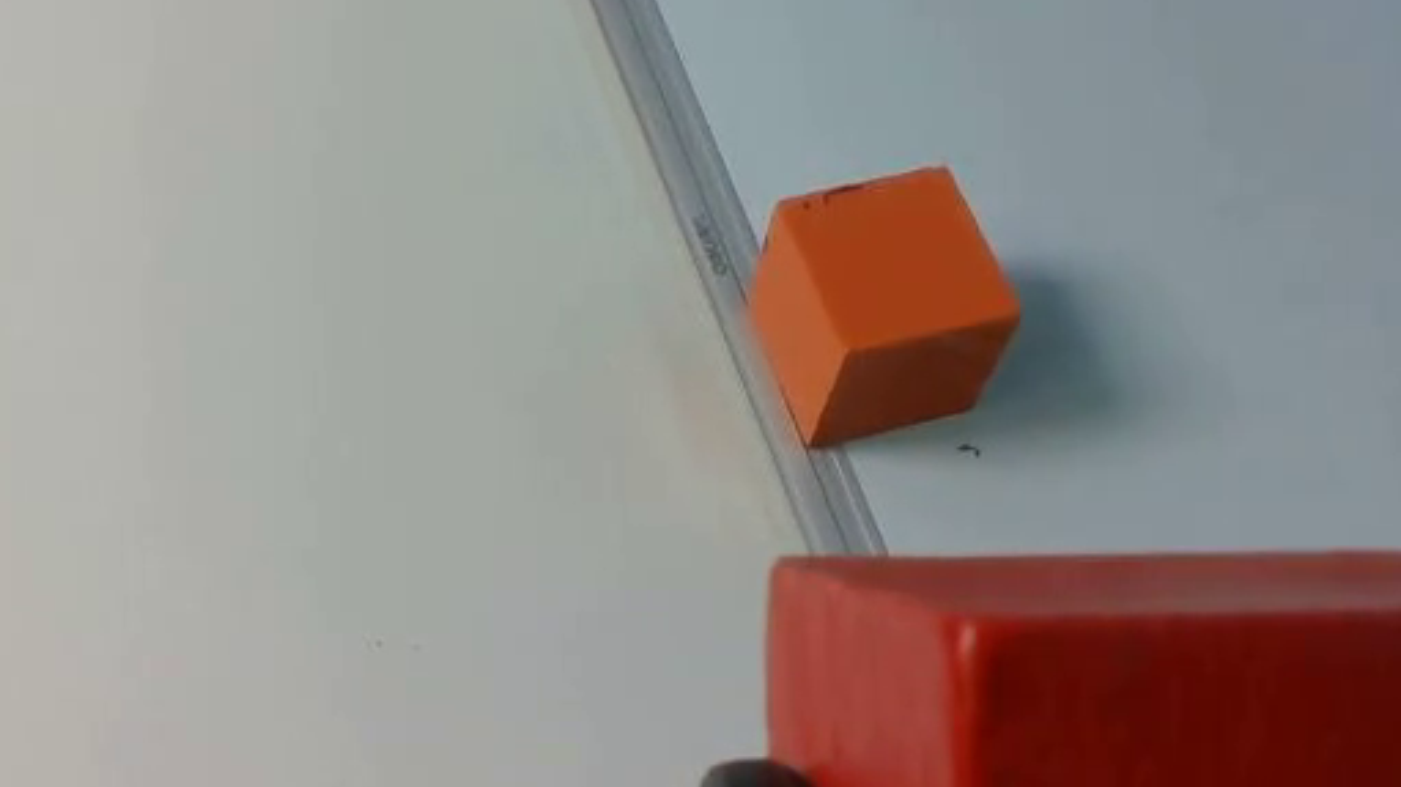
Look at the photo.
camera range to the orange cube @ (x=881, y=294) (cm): 42.3
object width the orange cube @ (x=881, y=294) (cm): 7.1
